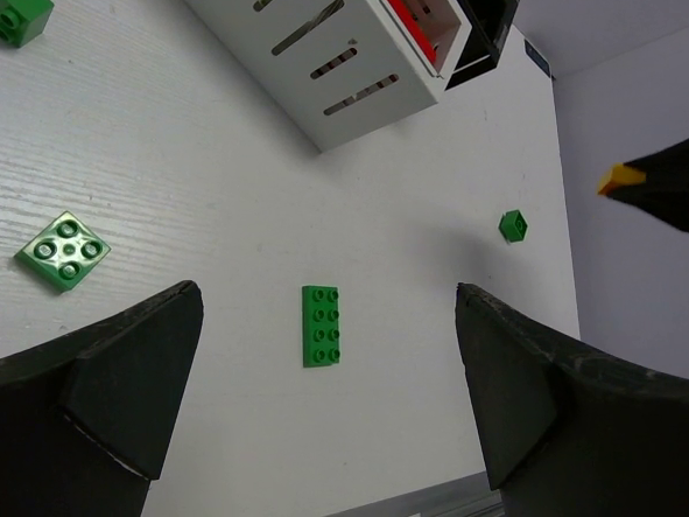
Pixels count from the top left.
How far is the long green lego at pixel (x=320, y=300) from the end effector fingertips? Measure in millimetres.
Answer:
228 millimetres away.
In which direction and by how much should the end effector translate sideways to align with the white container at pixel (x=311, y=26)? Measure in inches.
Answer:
Should be 0.7 inches left.
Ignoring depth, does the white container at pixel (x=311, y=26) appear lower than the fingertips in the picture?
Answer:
No.
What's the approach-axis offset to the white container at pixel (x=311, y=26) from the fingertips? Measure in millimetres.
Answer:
About 235 millimetres along the axis.
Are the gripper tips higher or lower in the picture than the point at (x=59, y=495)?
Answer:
The gripper tips are higher in the picture.
